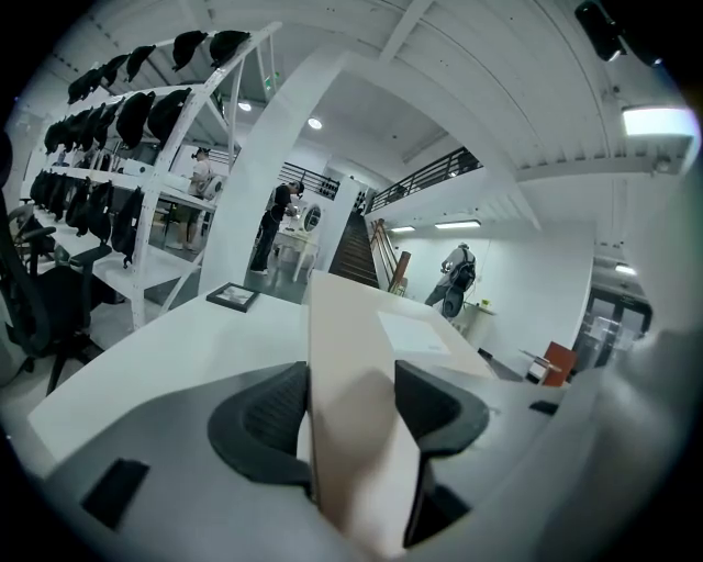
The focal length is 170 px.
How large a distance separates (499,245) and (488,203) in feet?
2.944

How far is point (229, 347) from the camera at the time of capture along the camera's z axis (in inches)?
10.10

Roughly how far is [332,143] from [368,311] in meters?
8.023

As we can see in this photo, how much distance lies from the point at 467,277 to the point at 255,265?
11.505 feet

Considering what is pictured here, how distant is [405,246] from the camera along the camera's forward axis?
5771 mm

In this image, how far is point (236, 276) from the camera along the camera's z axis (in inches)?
39.95

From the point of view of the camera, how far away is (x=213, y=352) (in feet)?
0.739

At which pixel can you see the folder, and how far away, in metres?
(352,363), 0.103 metres

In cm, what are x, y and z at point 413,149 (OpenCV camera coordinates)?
(272.2, -574.8, 579.1)

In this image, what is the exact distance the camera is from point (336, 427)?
68mm

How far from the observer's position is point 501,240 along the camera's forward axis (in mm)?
2695

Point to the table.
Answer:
(188, 330)

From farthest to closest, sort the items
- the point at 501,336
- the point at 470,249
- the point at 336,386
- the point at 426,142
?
the point at 426,142 → the point at 470,249 → the point at 501,336 → the point at 336,386

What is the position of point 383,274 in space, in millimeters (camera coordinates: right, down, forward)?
(908, -207, 4450)

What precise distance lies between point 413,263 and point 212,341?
17.897 ft

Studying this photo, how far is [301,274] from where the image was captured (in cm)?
353.0

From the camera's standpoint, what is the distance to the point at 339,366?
0.099m

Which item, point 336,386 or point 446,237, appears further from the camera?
point 446,237

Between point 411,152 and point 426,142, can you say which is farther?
point 411,152
